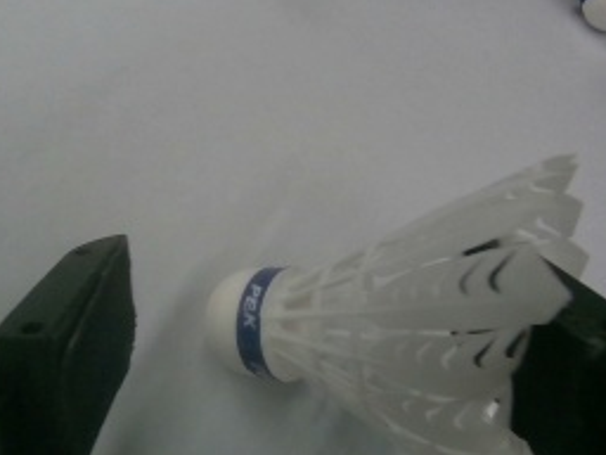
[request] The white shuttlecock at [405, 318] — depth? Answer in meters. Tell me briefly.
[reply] The distance between the lens and the white shuttlecock at [405, 318] is 0.081 m.
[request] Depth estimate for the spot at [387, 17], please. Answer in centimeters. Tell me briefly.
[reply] The distance between the lens and the spot at [387, 17] is 22.4 cm.
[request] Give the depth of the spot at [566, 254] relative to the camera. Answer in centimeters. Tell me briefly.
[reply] The spot at [566, 254] has a depth from the camera of 8.6 cm.
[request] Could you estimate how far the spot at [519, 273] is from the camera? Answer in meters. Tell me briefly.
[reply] The z-distance from the camera to the spot at [519, 273] is 0.073 m.
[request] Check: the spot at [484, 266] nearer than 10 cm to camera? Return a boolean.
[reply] true
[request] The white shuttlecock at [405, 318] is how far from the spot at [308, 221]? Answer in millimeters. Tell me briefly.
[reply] The estimated distance from the white shuttlecock at [405, 318] to the spot at [308, 221] is 81 mm.
